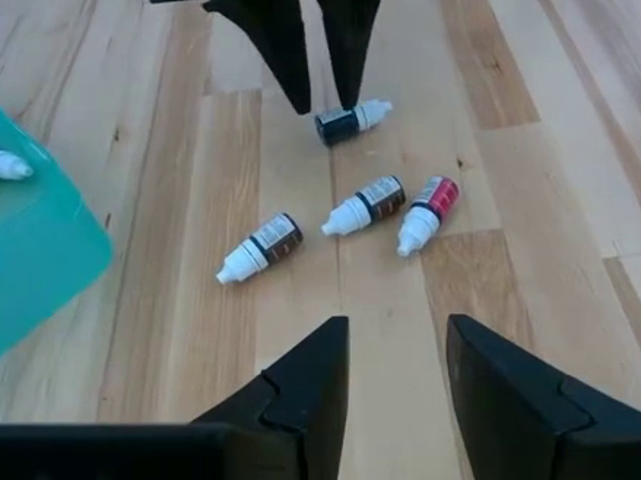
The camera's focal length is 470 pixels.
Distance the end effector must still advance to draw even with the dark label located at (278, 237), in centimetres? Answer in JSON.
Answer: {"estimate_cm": 13.7}
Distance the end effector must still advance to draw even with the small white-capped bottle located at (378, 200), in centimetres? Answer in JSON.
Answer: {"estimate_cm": 14.9}
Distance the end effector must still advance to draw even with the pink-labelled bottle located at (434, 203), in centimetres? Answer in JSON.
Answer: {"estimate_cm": 14.3}
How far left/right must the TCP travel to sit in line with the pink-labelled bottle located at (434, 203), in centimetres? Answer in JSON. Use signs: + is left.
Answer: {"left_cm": -2.9}
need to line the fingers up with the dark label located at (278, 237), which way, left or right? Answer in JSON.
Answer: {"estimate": "left"}
